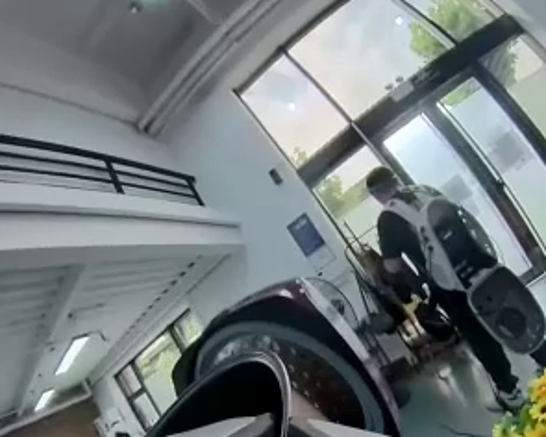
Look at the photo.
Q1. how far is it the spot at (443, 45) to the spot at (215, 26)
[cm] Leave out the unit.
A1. 314.0

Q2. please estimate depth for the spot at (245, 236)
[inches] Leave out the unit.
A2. 143.3

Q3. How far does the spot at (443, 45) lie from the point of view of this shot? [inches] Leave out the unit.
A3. 119.0

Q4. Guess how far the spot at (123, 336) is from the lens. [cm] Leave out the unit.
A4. 450.7

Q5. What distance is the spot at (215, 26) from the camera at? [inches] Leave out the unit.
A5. 157.7

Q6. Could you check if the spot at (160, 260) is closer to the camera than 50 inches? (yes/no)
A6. No.

